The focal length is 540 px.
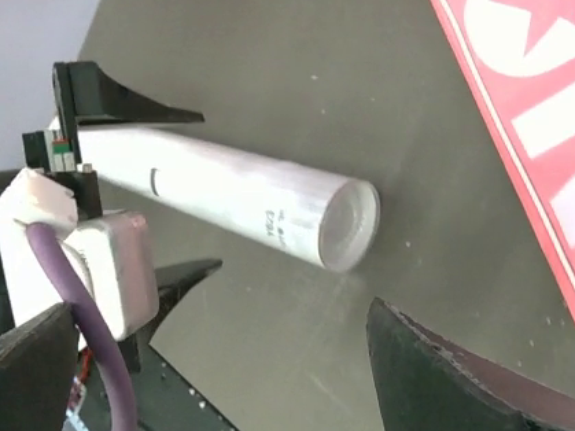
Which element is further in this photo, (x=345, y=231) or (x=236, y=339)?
(x=236, y=339)

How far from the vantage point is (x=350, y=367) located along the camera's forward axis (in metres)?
0.380

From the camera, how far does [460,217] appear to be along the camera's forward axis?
1.175 feet

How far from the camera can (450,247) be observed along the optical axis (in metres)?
0.357

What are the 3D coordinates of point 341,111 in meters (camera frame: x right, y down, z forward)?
(0.041, -0.081, 0.432)

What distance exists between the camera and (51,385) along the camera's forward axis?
113 millimetres

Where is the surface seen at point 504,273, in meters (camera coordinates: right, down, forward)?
(0.131, 0.036, 0.335)

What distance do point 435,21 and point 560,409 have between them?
0.365 metres

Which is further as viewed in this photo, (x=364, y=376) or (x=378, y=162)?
(x=378, y=162)

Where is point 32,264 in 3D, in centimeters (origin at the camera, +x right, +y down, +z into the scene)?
(-8.0, 1.5, 16.2)

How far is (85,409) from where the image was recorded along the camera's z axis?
20.95 inches

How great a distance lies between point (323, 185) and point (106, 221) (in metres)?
0.193

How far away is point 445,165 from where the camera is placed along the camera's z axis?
372mm

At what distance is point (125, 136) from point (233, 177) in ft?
0.437

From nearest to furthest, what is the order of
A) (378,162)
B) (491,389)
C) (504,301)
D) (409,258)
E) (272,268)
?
(491,389), (504,301), (409,258), (378,162), (272,268)

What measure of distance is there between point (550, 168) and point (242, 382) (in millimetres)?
271

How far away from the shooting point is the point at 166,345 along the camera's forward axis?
19.35 inches

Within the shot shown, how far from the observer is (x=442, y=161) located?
37.4 cm

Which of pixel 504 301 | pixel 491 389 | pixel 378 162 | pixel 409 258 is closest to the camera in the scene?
pixel 491 389

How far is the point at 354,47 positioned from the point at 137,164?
0.198 meters

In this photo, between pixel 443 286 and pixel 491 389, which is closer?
pixel 491 389

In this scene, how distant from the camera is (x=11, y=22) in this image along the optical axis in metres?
0.687

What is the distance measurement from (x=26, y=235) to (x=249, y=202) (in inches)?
8.81
